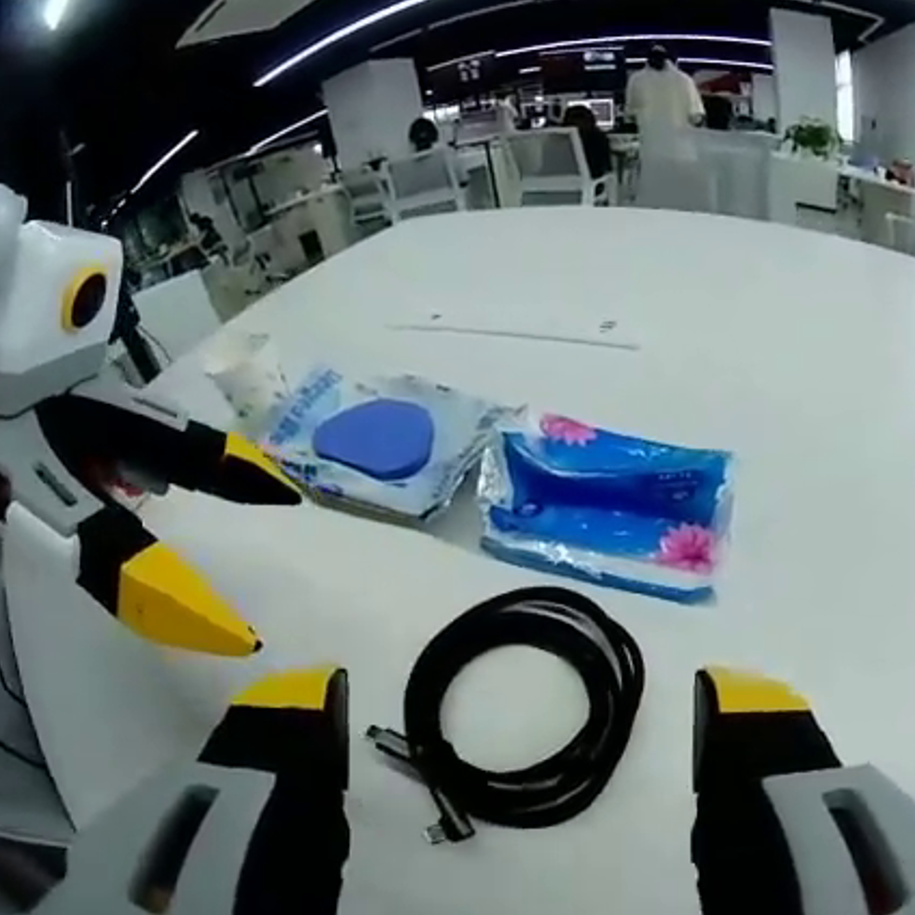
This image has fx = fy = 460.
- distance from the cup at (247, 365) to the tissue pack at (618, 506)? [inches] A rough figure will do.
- About 12 in.
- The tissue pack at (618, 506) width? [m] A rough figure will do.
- Approximately 0.14 m.
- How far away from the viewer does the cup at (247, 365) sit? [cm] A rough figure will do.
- Depth: 32 cm.
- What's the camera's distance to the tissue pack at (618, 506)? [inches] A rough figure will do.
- I'd estimate 10 in.
